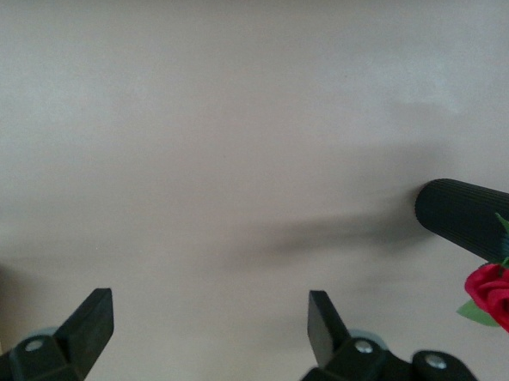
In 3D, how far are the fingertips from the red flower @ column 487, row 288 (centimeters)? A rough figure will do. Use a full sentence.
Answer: The straight-line distance between the gripper tips and the red flower @ column 487, row 288 is 22 centimeters.
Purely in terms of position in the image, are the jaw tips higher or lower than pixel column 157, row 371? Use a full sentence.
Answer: The jaw tips are higher in the image.
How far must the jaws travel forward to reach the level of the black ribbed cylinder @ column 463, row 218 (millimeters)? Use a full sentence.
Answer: The gripper's remaining advance to be level with the black ribbed cylinder @ column 463, row 218 is 288 millimeters.
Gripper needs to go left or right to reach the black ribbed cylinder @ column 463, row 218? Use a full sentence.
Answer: From the hand's current position, the black ribbed cylinder @ column 463, row 218 is to the right.
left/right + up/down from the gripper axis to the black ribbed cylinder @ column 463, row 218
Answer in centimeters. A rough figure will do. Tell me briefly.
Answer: Go 33 centimeters to the right and 3 centimeters down.
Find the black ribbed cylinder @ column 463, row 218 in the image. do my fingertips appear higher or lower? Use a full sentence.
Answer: In the image, the fingertips appear lower than the black ribbed cylinder @ column 463, row 218.
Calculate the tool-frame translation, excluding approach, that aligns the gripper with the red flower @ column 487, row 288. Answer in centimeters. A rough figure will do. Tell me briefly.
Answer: It's 20 centimeters to the right and 3 centimeters down.
